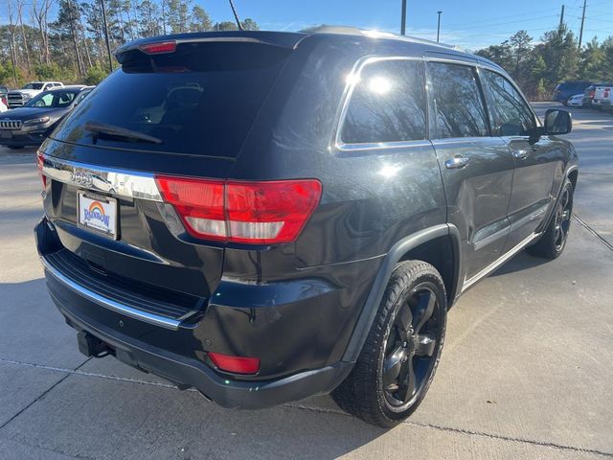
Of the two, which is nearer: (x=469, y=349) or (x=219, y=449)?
(x=219, y=449)

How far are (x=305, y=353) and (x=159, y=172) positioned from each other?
0.88 metres

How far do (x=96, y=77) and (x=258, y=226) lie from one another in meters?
41.9

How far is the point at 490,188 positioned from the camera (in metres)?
3.01

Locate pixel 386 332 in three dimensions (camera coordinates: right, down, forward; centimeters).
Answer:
(35, 45, 219)

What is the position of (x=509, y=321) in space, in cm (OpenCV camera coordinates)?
(145, 65, 355)

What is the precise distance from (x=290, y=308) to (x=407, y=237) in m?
0.71

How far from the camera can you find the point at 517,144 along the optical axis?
3.46 metres

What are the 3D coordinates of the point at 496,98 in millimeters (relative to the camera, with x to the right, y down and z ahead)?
(1316, -911, 3428)

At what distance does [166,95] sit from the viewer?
223 cm

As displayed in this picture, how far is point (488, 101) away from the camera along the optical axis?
327 cm

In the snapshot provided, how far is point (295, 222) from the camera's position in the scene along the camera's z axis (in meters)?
1.78

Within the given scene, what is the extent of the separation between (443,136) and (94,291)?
1.90m

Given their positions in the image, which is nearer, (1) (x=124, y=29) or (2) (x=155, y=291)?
(2) (x=155, y=291)

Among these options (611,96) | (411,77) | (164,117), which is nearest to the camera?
(164,117)

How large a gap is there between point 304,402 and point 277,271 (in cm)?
123

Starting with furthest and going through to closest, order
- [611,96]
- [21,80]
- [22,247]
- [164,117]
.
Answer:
[21,80] > [611,96] > [22,247] > [164,117]

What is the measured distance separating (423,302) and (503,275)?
2228 mm

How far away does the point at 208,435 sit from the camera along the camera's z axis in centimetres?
243

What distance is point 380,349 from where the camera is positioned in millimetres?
2189

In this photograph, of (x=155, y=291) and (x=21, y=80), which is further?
(x=21, y=80)

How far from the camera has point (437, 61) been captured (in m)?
2.73

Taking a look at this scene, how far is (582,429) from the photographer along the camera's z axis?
8.02 feet
